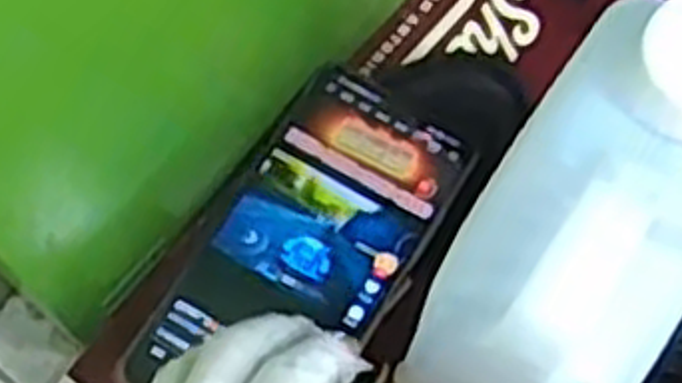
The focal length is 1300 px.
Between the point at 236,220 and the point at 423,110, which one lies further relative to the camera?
the point at 423,110

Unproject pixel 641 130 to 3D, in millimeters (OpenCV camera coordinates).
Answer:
(90, -18, 393)

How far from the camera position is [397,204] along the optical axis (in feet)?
1.760

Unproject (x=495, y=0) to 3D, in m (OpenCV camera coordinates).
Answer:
(0.071, -0.087, 0.600)

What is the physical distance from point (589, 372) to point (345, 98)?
8.22 inches

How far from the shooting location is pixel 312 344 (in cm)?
42.5

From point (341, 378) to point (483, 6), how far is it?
235 millimetres

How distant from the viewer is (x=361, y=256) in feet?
1.725

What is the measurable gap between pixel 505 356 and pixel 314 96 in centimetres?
20.8

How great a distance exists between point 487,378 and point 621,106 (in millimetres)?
92

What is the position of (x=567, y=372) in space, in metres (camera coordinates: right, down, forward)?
(0.066, 0.052, 0.377)

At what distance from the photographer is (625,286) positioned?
371 mm

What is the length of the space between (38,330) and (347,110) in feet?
0.558

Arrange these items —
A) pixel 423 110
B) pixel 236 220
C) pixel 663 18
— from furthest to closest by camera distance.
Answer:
pixel 423 110, pixel 236 220, pixel 663 18

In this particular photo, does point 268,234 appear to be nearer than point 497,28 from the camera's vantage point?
Yes

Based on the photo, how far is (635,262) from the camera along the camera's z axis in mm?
367

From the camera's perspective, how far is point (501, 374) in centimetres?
38.7

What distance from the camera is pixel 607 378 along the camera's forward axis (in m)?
0.388

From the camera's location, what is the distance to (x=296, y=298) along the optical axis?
51.8 cm

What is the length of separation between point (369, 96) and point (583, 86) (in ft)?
0.537

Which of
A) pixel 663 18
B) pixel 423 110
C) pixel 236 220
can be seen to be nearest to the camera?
pixel 663 18

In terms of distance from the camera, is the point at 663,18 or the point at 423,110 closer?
the point at 663,18

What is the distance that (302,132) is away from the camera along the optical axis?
548mm
